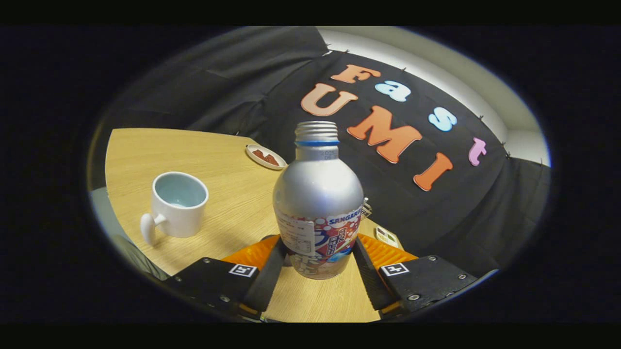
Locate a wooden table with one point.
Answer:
(228, 159)

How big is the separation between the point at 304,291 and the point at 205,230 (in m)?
0.217

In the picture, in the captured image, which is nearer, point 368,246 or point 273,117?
point 368,246

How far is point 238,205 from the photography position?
33.6 centimetres

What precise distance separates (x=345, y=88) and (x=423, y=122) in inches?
22.28

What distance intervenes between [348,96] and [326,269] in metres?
1.046

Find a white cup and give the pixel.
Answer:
(175, 205)

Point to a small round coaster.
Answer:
[265,156]

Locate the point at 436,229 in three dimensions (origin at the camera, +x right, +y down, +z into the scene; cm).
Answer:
(78.8, 38.5, 72.2)

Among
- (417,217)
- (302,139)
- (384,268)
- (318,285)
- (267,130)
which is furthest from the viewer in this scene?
(267,130)

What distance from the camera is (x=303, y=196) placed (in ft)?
0.306

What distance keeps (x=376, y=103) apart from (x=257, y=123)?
0.837 m

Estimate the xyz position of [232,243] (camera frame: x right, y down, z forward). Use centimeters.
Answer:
(-14.7, 13.6, 22.6)

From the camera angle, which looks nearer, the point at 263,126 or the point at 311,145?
the point at 311,145

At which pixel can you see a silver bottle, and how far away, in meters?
(318, 203), 0.092 meters

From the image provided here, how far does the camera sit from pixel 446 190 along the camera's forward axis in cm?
70.5

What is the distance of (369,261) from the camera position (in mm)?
90

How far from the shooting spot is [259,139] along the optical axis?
1104 mm

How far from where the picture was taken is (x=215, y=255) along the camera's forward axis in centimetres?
17.6

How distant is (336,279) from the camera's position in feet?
0.945

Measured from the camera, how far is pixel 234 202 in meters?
0.336
